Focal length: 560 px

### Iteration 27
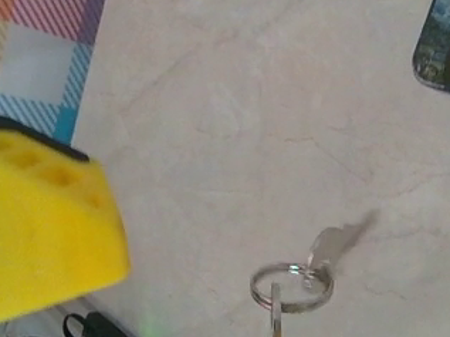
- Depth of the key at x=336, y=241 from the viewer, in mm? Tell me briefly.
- Estimated at 397 mm.
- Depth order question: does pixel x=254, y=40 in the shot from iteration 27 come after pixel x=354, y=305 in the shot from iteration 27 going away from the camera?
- Yes

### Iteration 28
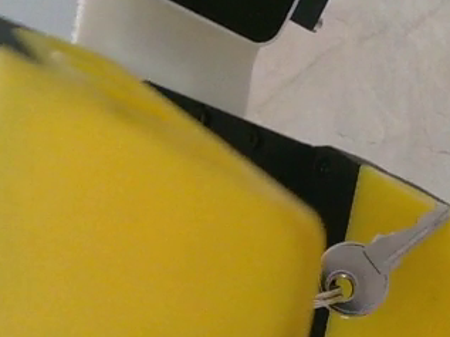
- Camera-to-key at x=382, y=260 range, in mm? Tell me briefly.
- 118 mm from the camera.
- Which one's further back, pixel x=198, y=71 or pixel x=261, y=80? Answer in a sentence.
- Pixel x=261, y=80 is deeper.
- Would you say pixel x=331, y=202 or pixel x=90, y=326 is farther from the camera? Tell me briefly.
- Farther: pixel x=331, y=202
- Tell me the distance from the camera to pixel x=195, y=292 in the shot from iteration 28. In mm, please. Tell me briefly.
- Roughly 50 mm.

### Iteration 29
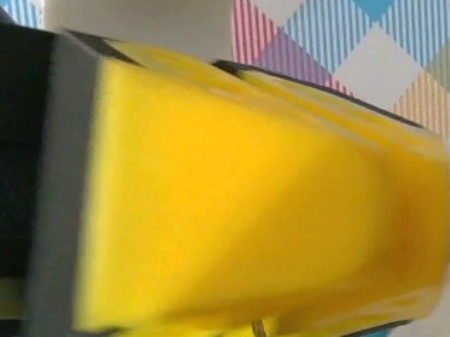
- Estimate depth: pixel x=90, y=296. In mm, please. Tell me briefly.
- Depth: 64 mm.
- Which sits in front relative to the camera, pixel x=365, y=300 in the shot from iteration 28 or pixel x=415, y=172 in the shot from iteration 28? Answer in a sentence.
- It looks like pixel x=365, y=300 in the shot from iteration 28 is nearer.
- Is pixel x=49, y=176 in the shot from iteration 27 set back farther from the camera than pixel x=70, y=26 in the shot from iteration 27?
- No
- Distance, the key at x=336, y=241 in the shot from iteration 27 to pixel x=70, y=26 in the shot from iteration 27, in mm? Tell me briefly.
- About 506 mm, straight-line.
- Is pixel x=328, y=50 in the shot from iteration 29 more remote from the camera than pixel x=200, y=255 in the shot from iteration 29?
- Yes
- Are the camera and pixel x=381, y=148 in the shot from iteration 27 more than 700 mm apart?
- No
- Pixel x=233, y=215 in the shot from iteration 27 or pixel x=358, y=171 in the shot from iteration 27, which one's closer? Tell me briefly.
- Going with pixel x=358, y=171 in the shot from iteration 27.
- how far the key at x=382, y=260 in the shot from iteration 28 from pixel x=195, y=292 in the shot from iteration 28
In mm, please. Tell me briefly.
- 77 mm or so.
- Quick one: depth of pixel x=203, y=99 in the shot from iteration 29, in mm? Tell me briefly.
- Close to 66 mm.
